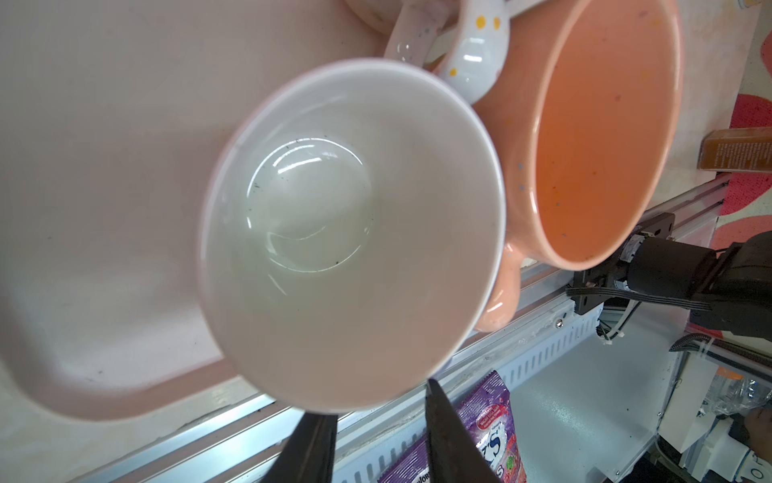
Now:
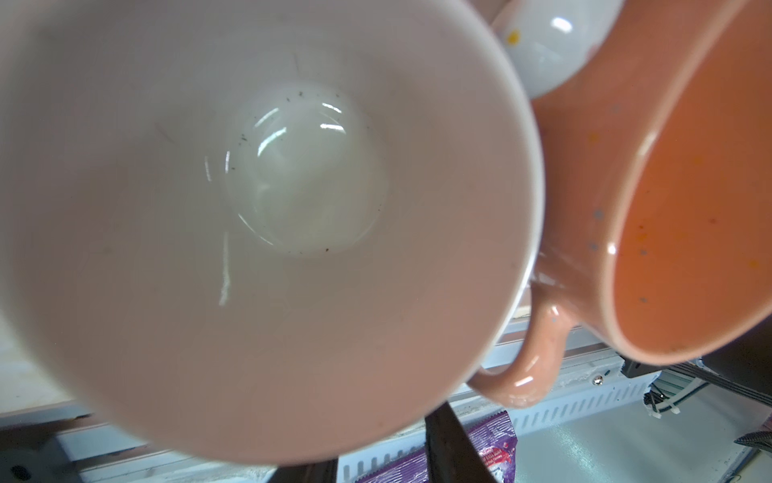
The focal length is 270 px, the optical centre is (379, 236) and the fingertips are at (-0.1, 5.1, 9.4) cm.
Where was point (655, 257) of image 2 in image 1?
[567, 205]
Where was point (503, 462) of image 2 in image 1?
[502, 415]
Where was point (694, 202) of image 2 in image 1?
[580, 160]
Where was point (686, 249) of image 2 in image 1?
[583, 193]
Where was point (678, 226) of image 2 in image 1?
[575, 179]
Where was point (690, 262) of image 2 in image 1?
[587, 200]
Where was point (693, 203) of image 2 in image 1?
[580, 161]
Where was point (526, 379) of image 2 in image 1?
[497, 305]
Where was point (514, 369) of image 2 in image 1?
[489, 301]
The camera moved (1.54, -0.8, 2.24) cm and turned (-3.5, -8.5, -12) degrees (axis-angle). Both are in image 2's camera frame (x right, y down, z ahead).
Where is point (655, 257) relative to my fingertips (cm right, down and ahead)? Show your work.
Match in image 1: (567, 205)
Lens distortion: small, but non-square pixels can throw off triangulation
Depth by eye ≈ 9.8 cm
Right of the camera = (x - centre x) · depth / focal length = (655 - 379) · 9.8 / 270 = 10.0 cm
Down from the camera = (y - centre y) · depth / focal length = (257 - 236) · 9.8 / 270 = 0.8 cm
Offset = (right, down, depth) - fingertips = (10.0, 0.8, 9.8) - (-0.1, 5.1, 9.4) = (10.1, -4.3, 0.4) cm
Would closing now pinch that exact spot? no
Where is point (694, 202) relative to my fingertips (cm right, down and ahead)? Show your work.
Match in image 1: (580, 160)
Lens distortion: small, but non-square pixels can throw off triangulation
Depth by eye ≈ 9.4 cm
Right of the camera = (x - centre x) · depth / focal length = (694 - 379) · 9.4 / 270 = 11.0 cm
Down from the camera = (y - centre y) · depth / focal length = (202 - 236) · 9.4 / 270 = -1.2 cm
Offset = (right, down, depth) - fingertips = (11.0, -1.2, 9.4) - (-0.1, 5.1, 9.4) = (11.1, -6.3, 0.0) cm
Would closing now pinch that exact spot? no
